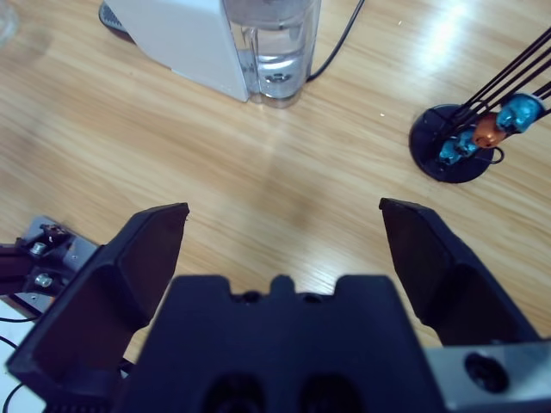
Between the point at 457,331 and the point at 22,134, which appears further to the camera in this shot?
the point at 22,134

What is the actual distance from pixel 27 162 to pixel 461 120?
0.596 metres

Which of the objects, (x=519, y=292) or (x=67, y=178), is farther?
(x=67, y=178)

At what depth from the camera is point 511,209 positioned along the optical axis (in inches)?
13.18

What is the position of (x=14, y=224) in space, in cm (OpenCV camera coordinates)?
(-38.8, 0.9, 35.8)

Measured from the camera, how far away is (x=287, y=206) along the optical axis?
0.346m

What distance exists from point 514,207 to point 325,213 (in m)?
0.250

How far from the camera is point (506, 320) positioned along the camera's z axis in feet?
0.191

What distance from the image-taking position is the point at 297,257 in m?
0.337

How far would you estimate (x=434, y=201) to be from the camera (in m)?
0.340

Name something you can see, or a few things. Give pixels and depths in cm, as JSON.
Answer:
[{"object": "black capsule stand", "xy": [456, 138], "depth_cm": 29.8}]

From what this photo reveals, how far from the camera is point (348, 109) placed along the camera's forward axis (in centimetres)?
36.1

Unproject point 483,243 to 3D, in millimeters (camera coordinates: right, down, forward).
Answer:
(262, 34, 331)

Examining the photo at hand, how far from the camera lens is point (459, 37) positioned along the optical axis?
36.8cm

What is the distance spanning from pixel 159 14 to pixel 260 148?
179 mm

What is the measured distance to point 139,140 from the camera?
366mm

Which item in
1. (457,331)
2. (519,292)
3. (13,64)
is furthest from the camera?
(13,64)

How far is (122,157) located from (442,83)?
468mm
